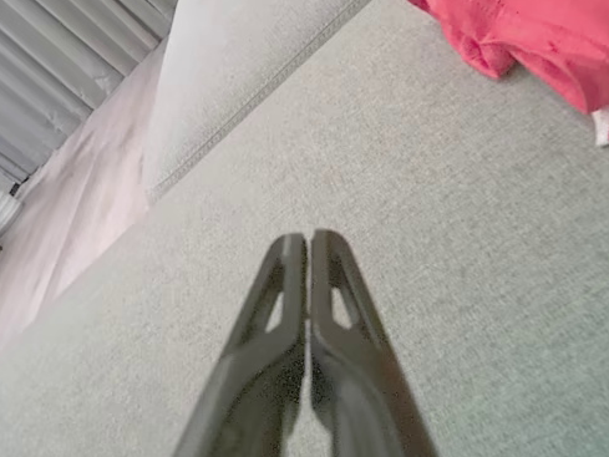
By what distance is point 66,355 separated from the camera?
39.4cm

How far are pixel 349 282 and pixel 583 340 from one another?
0.10m

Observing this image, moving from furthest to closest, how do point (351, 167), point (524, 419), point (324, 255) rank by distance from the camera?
point (351, 167)
point (524, 419)
point (324, 255)

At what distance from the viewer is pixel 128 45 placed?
3760mm

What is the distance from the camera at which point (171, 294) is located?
335mm

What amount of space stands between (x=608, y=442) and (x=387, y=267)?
0.10m

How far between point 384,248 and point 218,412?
167 millimetres

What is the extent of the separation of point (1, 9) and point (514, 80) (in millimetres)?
4019

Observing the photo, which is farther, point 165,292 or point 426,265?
point 165,292

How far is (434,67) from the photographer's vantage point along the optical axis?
0.28 m

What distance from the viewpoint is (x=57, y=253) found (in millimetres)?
2280

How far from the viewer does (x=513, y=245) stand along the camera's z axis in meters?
0.19

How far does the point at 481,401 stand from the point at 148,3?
3.87 m

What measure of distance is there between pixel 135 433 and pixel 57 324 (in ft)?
0.66

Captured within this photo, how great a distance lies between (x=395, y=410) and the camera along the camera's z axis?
0.227 ft

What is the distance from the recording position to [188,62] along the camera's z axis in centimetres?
80.4

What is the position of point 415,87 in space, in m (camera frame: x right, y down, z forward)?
(0.052, -0.066, 0.284)

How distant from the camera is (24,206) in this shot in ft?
11.38

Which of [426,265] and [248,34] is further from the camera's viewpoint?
[248,34]

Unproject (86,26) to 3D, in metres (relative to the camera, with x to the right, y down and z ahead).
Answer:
(-1.323, -1.226, 3.671)

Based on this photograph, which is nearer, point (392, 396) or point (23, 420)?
point (392, 396)

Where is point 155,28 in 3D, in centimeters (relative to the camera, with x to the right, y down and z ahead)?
(-91.3, -122.6, 370.1)

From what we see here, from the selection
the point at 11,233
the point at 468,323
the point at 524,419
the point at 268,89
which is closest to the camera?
the point at 524,419
